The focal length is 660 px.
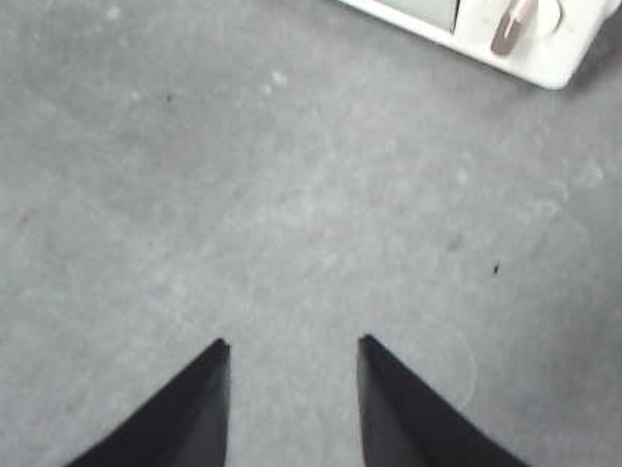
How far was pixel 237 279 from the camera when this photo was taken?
0.359 m

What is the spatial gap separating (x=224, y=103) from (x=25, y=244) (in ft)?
0.463

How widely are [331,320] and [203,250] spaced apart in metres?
0.081

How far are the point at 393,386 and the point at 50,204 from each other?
328mm

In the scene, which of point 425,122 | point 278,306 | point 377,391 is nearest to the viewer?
point 377,391

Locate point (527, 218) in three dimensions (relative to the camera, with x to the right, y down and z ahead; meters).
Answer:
(0.116, -0.008, 0.359)

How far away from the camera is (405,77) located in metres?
0.396

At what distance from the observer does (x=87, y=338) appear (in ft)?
1.159

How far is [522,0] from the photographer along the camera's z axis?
0.300 m

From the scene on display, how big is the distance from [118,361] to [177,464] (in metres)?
0.278

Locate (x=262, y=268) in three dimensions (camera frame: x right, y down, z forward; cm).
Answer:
(-2.6, 1.9, 36.0)

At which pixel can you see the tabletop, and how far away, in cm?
[177, 174], 38.4 cm

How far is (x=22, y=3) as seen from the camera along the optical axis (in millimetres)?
438

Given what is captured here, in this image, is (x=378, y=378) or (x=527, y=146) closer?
(x=378, y=378)

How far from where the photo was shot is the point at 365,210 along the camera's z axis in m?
0.368

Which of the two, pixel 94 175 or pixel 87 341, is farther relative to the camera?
pixel 94 175

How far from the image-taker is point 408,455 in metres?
0.088

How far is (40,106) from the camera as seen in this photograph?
0.407 metres
